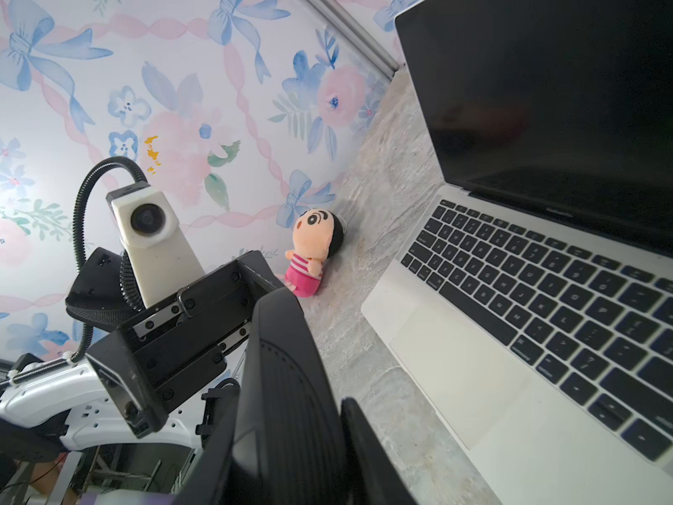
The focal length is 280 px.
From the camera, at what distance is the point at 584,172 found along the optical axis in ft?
0.82

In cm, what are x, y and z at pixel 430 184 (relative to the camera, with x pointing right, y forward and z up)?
(14.3, 46.9, 10.0)

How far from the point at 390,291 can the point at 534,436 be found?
0.710 feet

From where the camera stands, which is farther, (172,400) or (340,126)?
(340,126)

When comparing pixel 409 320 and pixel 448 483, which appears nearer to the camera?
pixel 448 483

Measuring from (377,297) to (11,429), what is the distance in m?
0.52

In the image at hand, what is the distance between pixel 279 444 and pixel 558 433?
0.890ft

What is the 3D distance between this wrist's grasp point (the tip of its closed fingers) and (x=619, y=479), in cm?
24.7

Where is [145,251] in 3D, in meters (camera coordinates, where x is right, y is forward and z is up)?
(-0.136, 0.184, 0.001)

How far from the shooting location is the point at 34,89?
0.47 meters

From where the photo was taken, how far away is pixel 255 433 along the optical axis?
0.06 metres

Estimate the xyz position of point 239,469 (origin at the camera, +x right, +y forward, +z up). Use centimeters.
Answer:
(-2.2, 6.0, -4.5)

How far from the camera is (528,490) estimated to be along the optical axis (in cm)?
24.2

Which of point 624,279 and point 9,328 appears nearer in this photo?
point 624,279

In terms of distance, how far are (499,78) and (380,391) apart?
34.0cm

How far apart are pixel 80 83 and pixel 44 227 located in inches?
11.46

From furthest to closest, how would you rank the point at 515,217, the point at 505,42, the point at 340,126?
1. the point at 340,126
2. the point at 515,217
3. the point at 505,42

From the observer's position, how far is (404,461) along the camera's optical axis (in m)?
0.33

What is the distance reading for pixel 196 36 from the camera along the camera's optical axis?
22.01 inches

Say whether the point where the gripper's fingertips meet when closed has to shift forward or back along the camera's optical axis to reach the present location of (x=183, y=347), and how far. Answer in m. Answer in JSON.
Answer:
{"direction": "forward", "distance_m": 0.103}

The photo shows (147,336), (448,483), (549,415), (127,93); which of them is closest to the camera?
(147,336)

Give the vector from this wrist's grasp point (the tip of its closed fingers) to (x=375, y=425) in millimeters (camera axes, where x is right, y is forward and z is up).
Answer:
(60, 276, -155)

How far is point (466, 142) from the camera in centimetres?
32.6

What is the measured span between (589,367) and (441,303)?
0.14 metres

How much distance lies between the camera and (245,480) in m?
0.06

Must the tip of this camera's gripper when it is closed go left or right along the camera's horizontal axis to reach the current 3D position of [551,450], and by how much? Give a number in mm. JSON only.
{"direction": "right", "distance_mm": 175}

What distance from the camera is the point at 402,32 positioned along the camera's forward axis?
283 millimetres
